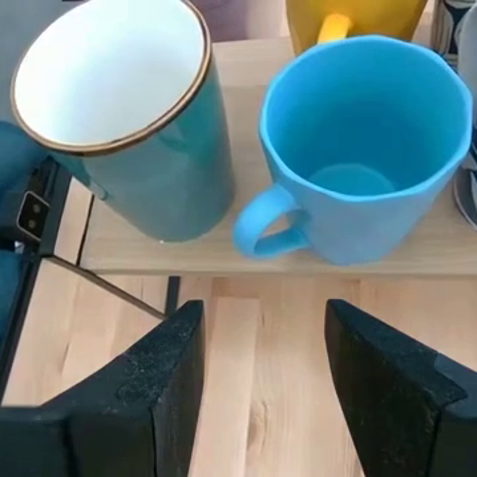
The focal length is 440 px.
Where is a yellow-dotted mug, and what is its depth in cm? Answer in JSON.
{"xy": [326, 20], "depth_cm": 23.2}
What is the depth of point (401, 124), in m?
0.233
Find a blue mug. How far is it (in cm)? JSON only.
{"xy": [118, 104], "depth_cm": 19.4}
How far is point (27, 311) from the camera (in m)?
0.445
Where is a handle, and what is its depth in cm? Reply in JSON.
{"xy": [275, 203], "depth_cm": 19.8}
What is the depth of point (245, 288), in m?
0.418
